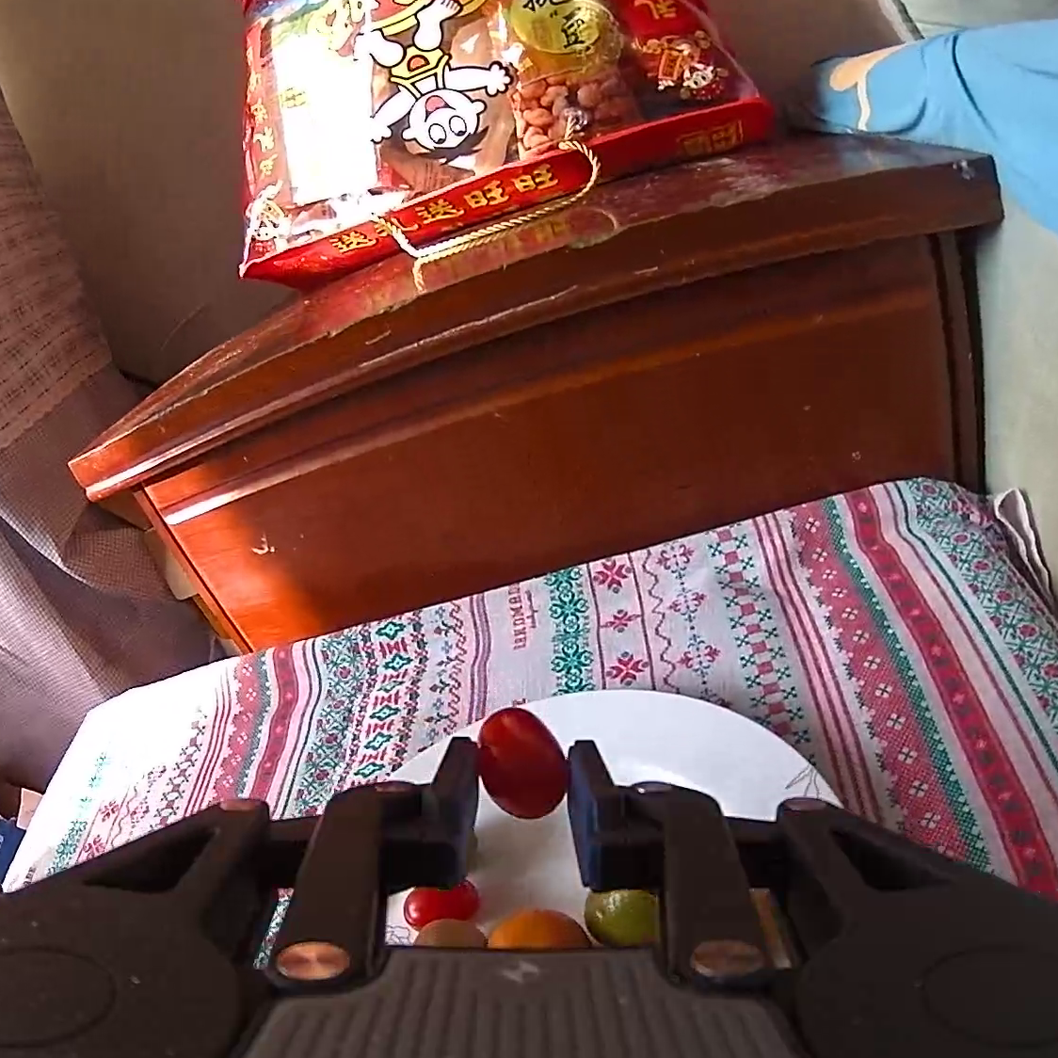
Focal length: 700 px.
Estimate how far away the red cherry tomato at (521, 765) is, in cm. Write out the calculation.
Physical size ≈ 2.3 cm
Edges: (495, 713), (546, 815)
Size in pixels = √((546 - 495)² + (815 - 713)²) = 114 px
Distance = focal length · physical size / size in pixels = 700 · 2.3 / 114 = 14.1 cm
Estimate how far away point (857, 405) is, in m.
0.290
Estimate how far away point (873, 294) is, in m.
0.255
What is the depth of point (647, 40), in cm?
33.1
